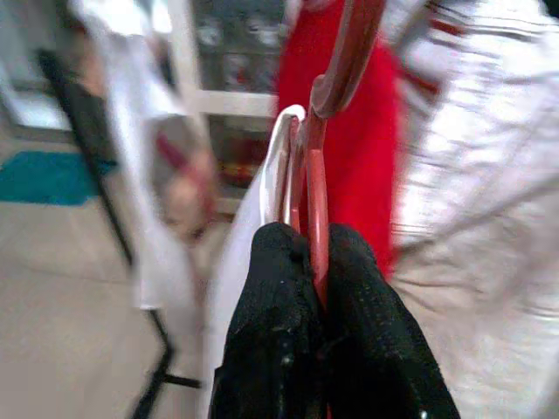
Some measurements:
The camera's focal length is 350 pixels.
Seen from the camera, the spot at pixel (472, 84) lies at a depth of 0.281 m.
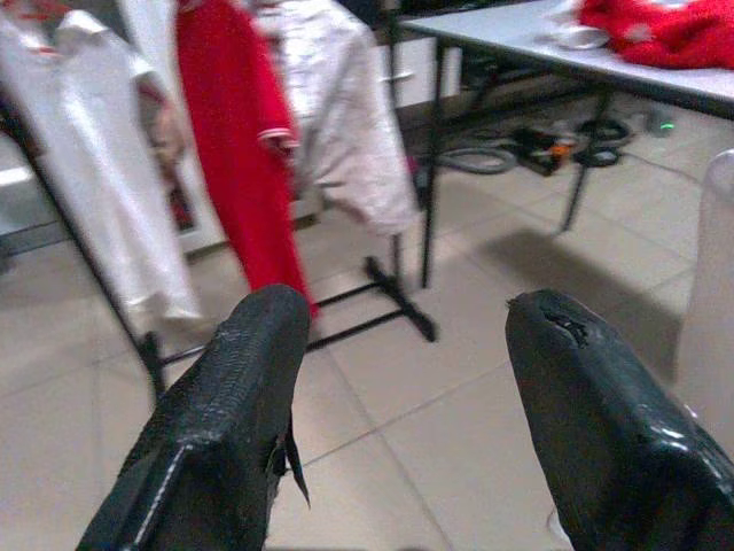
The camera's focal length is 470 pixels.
Seen from the camera, the spot at pixel (304, 305) lies at a depth of 0.100 m.
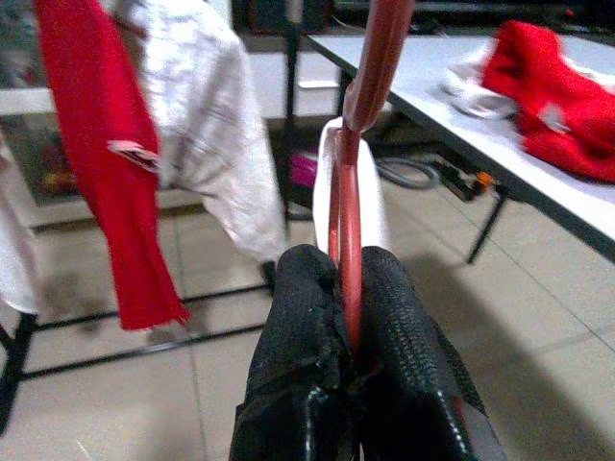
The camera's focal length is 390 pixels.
Seen from the camera, the spot at pixel (146, 63) lies at a depth of 0.587 m.
